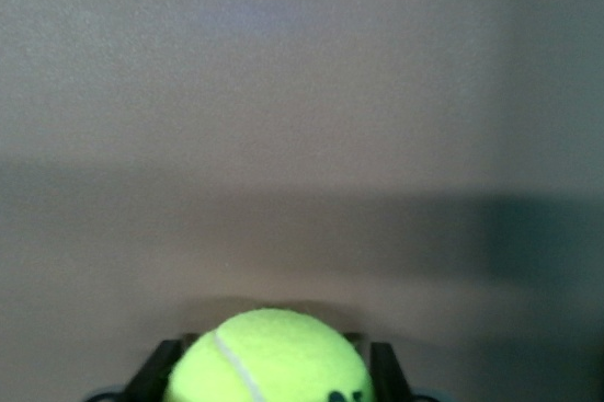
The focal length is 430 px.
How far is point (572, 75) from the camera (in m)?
0.143
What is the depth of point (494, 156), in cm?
14.7
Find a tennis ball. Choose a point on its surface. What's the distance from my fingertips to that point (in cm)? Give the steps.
Where the fingertips would meet: at (279, 360), depth ≈ 16.4 cm
Tennis ball: at (272, 390), depth ≈ 11.1 cm
Forward = object depth - fingertip depth = 11.1 - 16.4 = -5.3 cm
Right of the fingertips ≈ 0.2 cm
Down from the fingertips ≈ -1.1 cm
Distance = √(forward² + right² + down²) = √((-5.3)² + 0.2² + (-1.1)²) = 5.4 cm
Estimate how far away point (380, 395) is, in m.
0.124
